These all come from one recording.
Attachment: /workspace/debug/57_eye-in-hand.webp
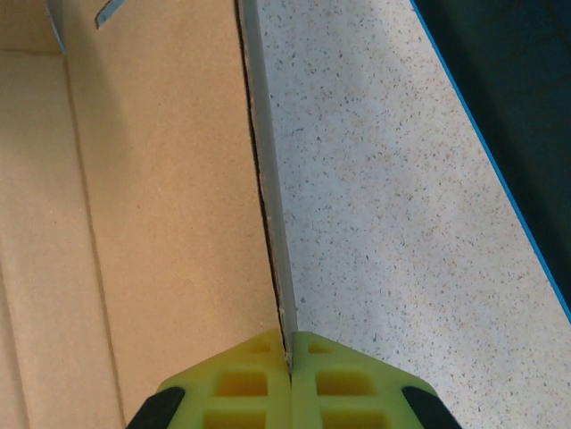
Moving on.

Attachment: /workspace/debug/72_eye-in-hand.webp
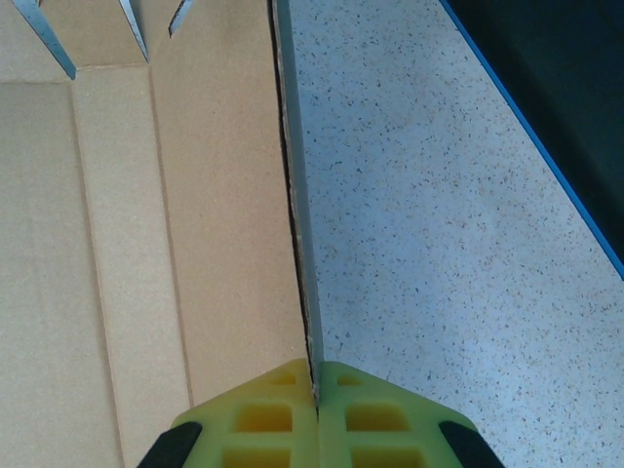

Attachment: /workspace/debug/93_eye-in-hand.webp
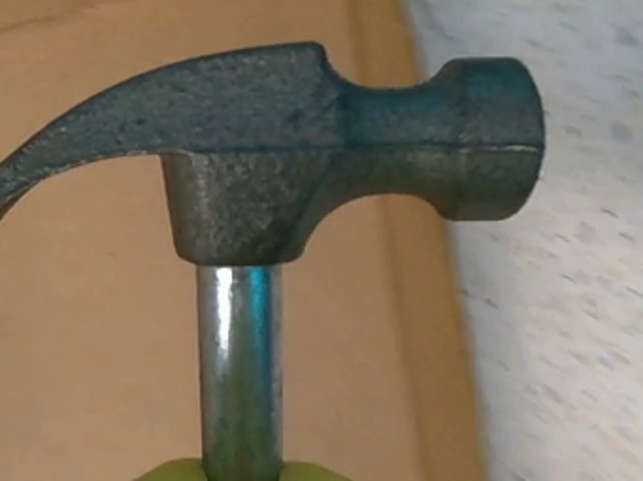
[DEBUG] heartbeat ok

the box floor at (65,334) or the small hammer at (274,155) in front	the small hammer
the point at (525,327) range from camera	24.1cm
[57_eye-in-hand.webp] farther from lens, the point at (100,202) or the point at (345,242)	the point at (345,242)
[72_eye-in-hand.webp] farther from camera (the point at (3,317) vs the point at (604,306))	the point at (604,306)
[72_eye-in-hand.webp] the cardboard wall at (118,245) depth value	24.7cm
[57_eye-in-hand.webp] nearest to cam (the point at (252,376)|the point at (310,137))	the point at (252,376)
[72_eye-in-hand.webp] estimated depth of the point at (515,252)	34.3cm
